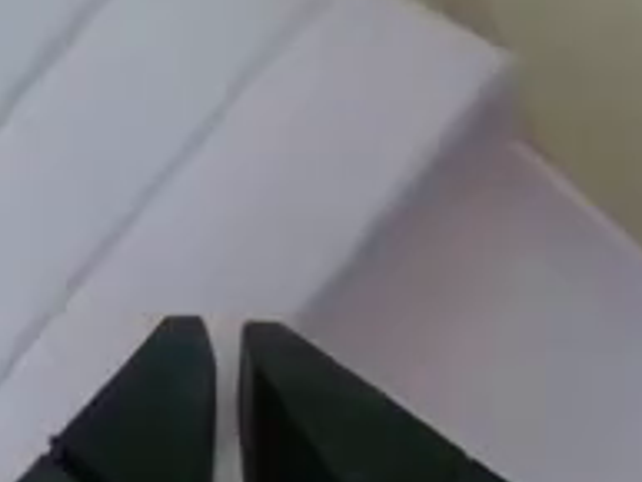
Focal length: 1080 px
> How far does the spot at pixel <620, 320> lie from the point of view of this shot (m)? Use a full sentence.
From the viewpoint of this photo, the spot at pixel <620, 320> is 0.181 m away.
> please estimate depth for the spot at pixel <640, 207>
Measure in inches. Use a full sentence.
Measured from the camera, the spot at pixel <640, 207> is 8.2 in away.
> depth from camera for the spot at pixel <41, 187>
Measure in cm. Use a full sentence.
Measured from the camera, the spot at pixel <41, 187> is 12.8 cm away.
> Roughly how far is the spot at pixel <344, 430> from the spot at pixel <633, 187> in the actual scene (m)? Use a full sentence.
Measured point to point, the spot at pixel <344, 430> and the spot at pixel <633, 187> are 0.139 m apart.
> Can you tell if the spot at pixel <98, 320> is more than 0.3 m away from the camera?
nope
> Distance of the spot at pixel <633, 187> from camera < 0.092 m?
nope
